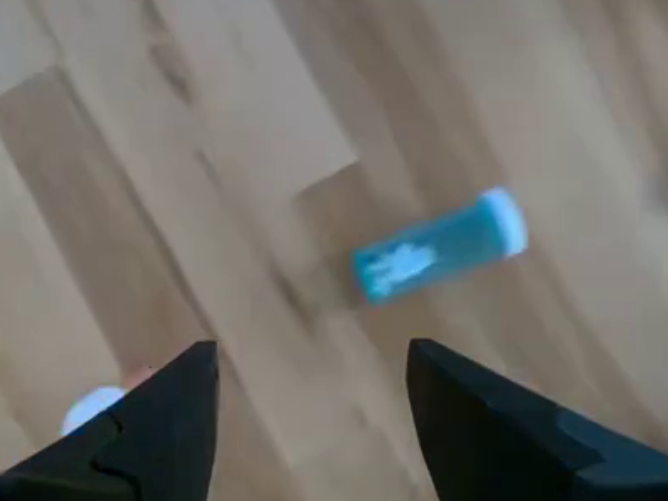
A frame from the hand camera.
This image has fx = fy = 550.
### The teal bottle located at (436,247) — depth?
22.5 cm

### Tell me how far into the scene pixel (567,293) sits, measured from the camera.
23.6 cm

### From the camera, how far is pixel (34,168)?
22.7 cm

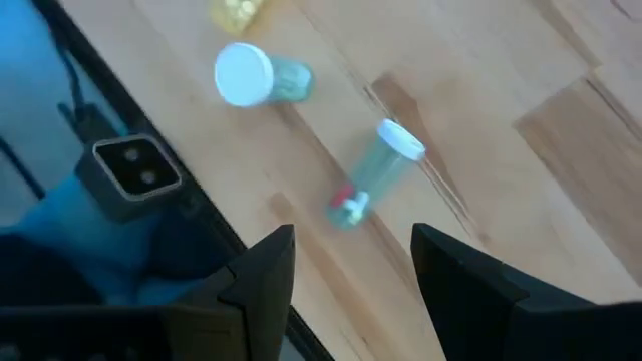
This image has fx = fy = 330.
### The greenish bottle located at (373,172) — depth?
18.3 cm

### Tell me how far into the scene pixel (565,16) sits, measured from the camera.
14.7 cm

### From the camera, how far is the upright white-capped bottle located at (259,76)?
13.9 cm

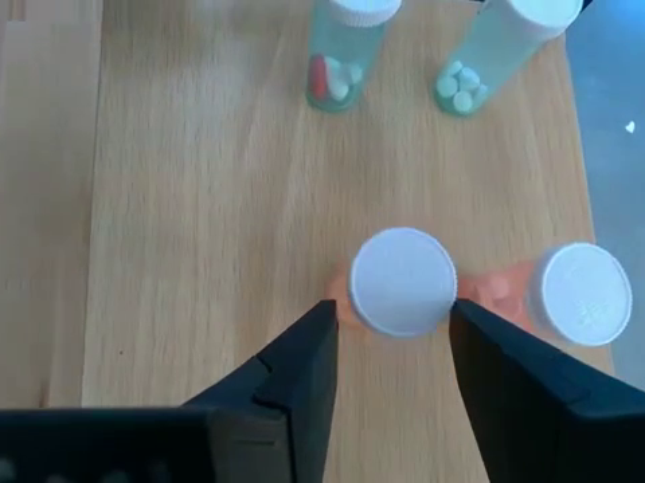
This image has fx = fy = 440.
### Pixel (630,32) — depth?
147.2 cm

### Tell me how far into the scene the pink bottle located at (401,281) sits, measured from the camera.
9.9 cm

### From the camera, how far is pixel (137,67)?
16.6 cm

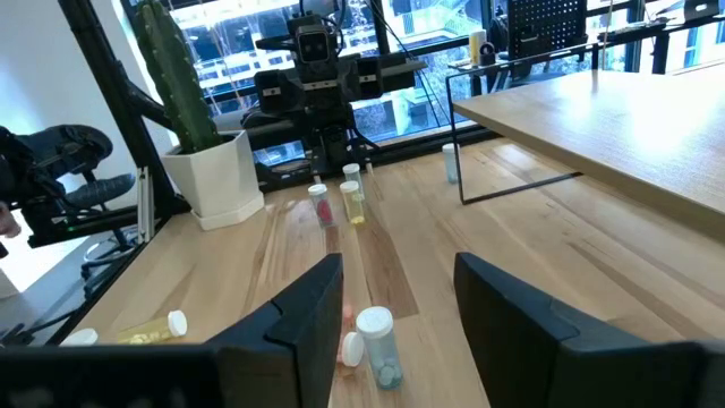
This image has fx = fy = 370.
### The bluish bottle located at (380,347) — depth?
26.0 cm

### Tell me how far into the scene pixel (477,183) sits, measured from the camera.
58.8 cm

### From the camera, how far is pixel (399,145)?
80.5 cm

